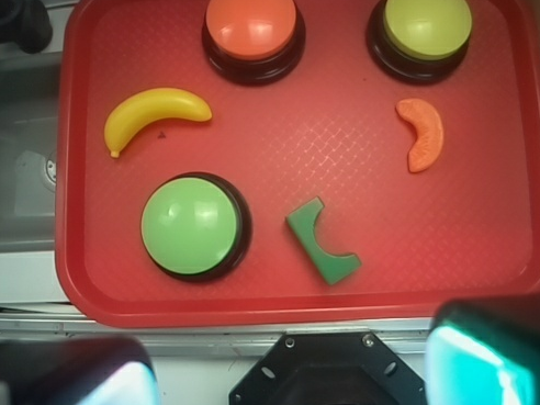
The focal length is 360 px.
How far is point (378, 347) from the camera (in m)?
0.27
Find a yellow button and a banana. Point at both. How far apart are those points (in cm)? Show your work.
Yellow button: at (426, 21), depth ≈ 27.4 cm
Banana: at (153, 114), depth ≈ 27.7 cm
Gap in the image plane ≈ 22.5 cm
Depth gap = 27.7 - 27.4 = 0.3 cm
Straight-line distance = sqrt(gap in the image plane^2 + depth gap^2) = sqrt(22.5^2 + 0.3^2) = 22.5 cm
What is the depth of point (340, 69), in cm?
30.2
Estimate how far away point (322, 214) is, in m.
0.29
